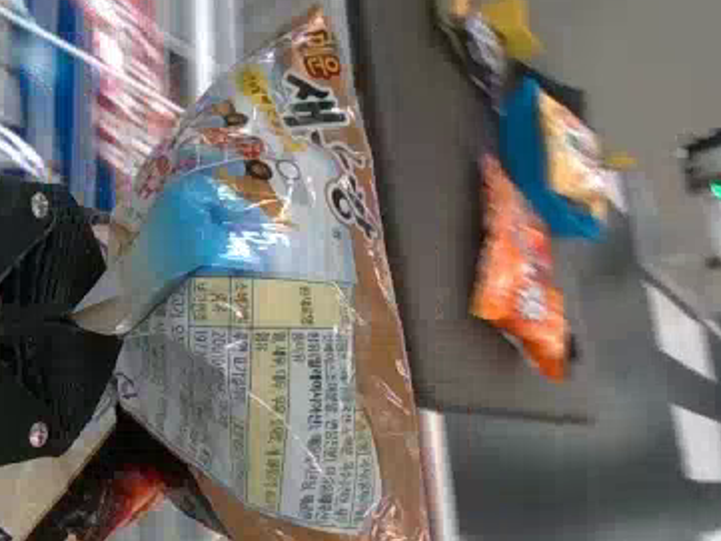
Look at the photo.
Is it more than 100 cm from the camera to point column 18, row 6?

no

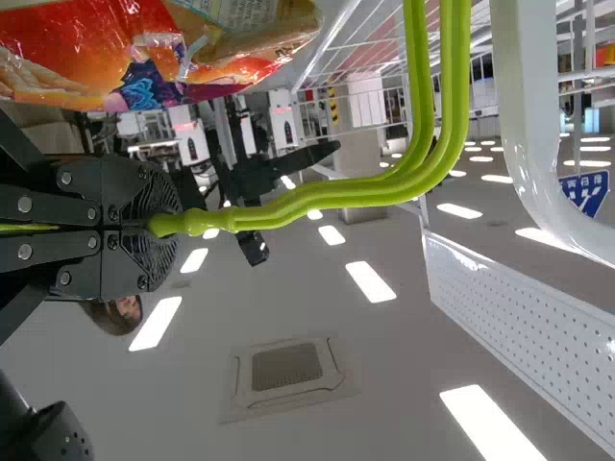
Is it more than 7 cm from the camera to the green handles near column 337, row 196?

yes

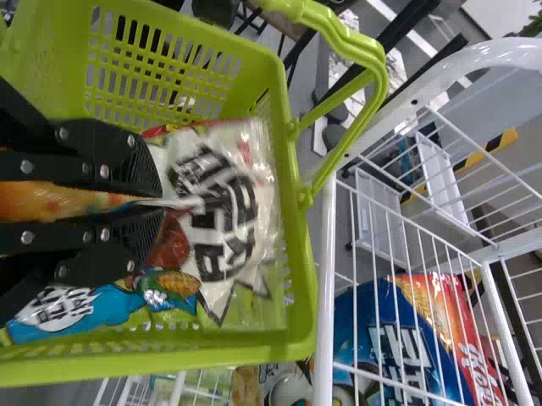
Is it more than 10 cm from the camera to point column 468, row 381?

yes

